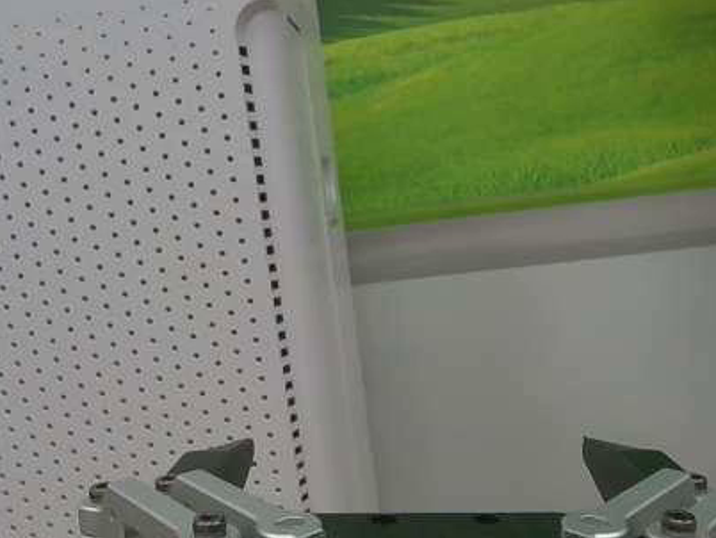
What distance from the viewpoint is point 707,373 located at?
1.048m

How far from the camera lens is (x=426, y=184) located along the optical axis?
1058mm

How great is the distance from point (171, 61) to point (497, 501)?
865 mm

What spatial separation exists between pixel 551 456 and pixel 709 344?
0.297 meters

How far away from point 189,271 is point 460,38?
0.638 meters

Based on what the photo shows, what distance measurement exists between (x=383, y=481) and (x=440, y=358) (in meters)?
0.224

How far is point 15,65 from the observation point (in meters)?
0.552

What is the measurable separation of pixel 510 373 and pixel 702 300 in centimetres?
30.8

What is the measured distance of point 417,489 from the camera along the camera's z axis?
112.8cm

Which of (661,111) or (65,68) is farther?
(661,111)

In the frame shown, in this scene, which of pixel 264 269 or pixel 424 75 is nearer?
pixel 264 269

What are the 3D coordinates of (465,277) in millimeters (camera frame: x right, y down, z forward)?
(165, 13, 1071)

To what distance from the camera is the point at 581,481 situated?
3.586 feet

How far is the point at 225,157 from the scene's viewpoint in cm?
54.6

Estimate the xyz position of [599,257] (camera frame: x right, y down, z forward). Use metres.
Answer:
(0.363, -0.017, 1.043)

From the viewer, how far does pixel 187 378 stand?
57.2cm

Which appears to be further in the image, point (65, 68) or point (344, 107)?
point (344, 107)

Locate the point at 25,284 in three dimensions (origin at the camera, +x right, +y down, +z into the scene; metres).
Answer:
(-0.267, 0.013, 0.575)

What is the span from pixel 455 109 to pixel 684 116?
33.1 cm

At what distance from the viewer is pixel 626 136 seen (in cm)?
101.4

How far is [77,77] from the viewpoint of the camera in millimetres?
548
